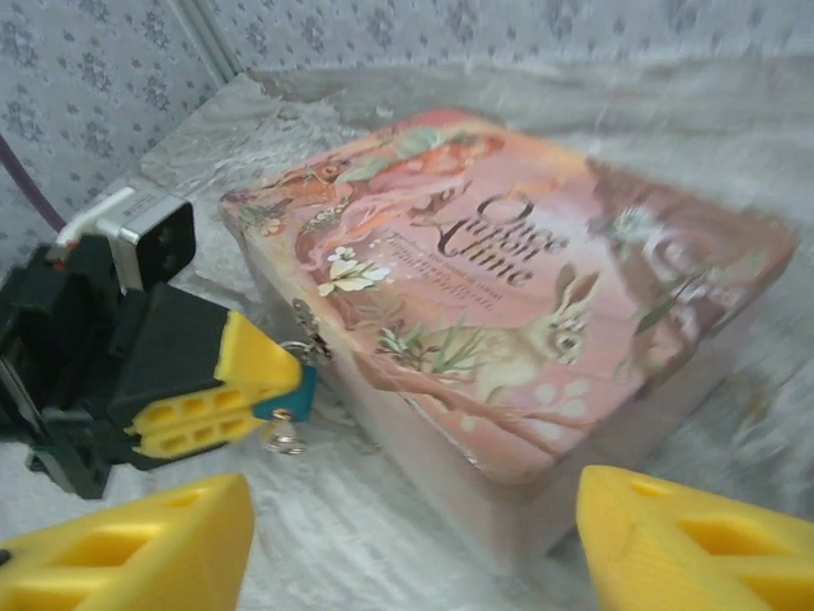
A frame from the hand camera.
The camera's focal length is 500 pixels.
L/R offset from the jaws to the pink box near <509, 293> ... 4.1 cm to the right
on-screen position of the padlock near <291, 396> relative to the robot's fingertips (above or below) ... above
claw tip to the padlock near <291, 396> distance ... 12.9 cm
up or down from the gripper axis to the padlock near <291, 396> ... down
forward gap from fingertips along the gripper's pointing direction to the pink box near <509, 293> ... 11.8 cm
